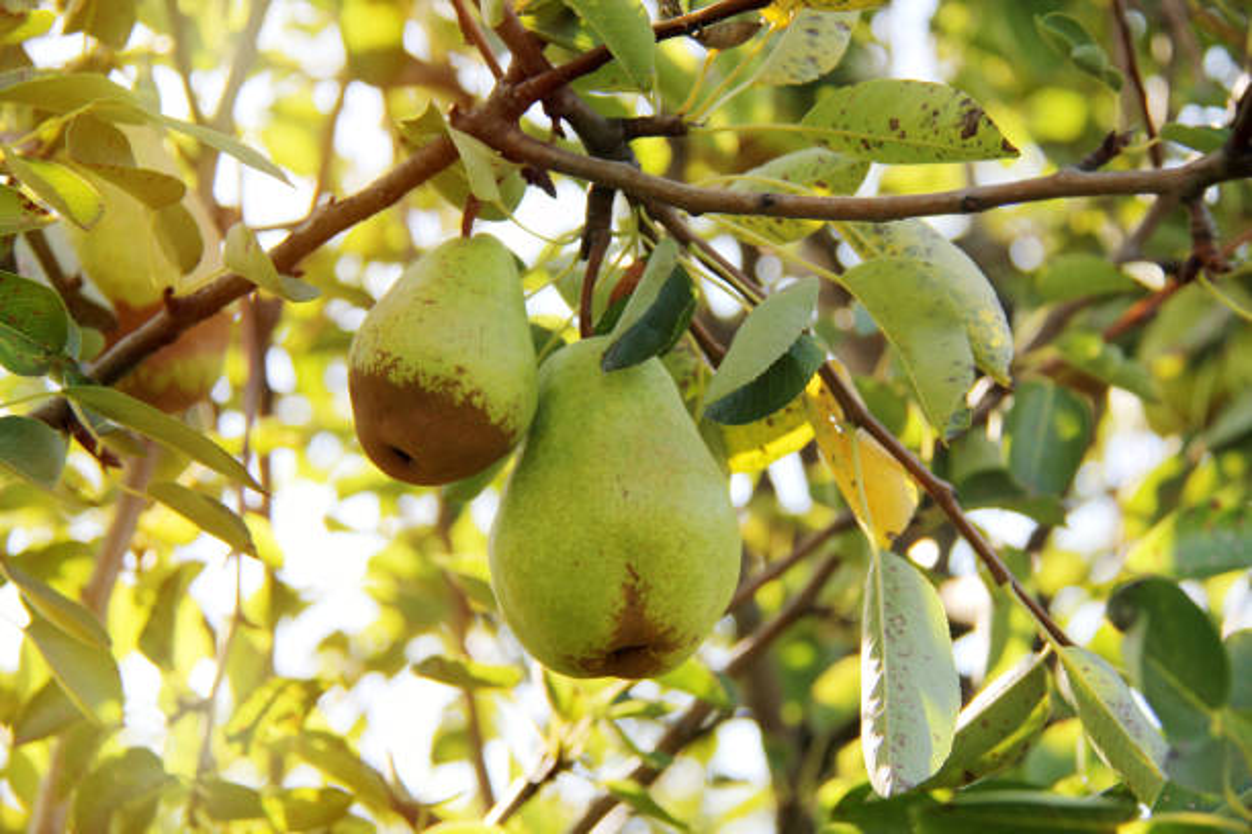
The span of the green pear near (614, 522) from edge to edge is 7.3 cm.
The span of the leaf with spots near (905, 677) from edge to edge is 2.7 cm.
The physical length of the leaf with spots near (905, 677) comes to roughly 6.7 cm.
The z-distance from the camera to the thick branch near (854, 205) is 57.5 cm.
